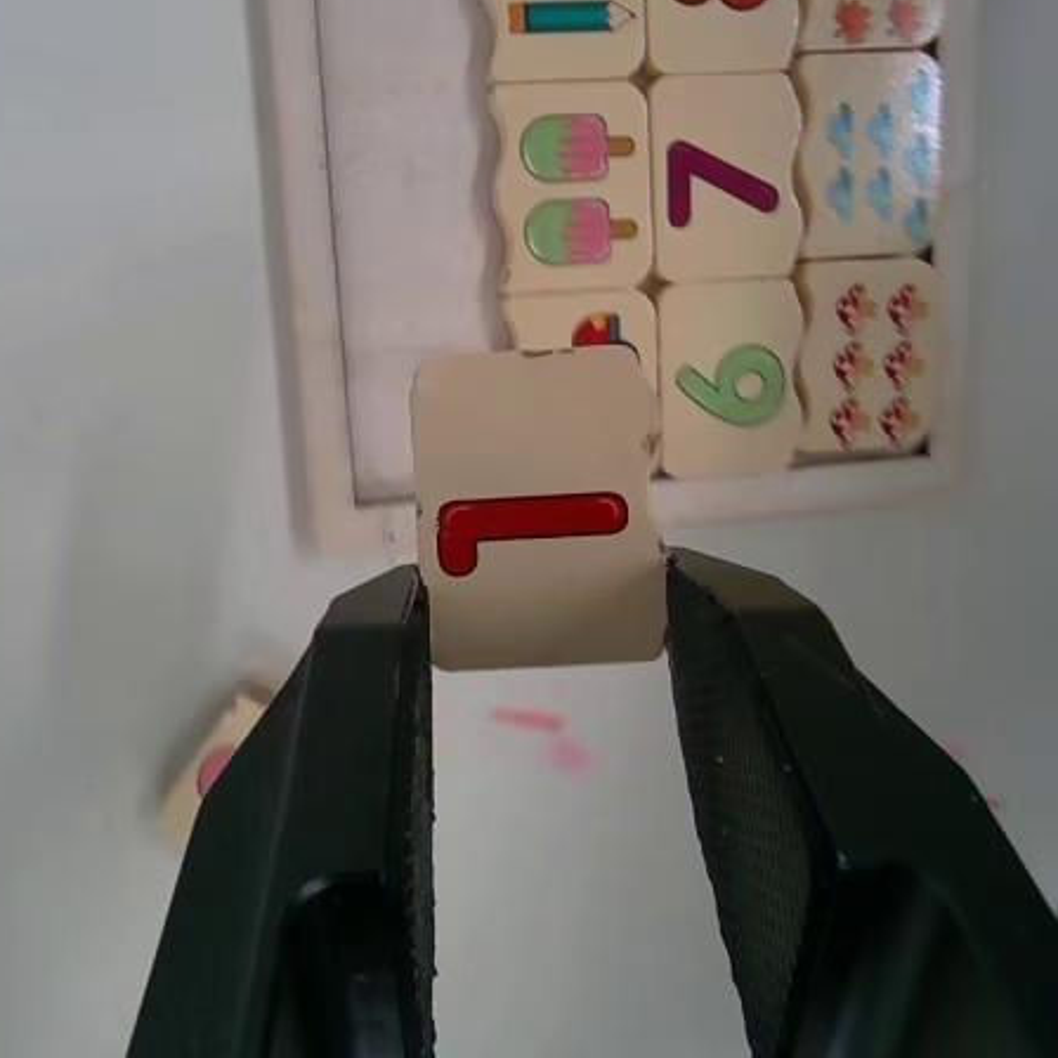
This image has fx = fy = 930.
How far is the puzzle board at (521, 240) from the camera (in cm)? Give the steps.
Real size: about 13.1 cm
Edges: (270, 240), (967, 240)
Apparent size = 967 - 270 = 697 px
Depth = focal length * real size / apparent size = 930 * 13.1 / 697 = 17.5 cm
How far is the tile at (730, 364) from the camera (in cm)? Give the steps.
Real size: about 3.6 cm
Edges: (730, 282), (730, 475)
Apparent size = 475 - 282 = 193 px
Depth = focal length * real size / apparent size = 930 * 3.6 / 193 = 17.3 cm
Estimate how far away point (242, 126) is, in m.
0.156
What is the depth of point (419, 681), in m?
0.081
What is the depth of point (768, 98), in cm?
16.4
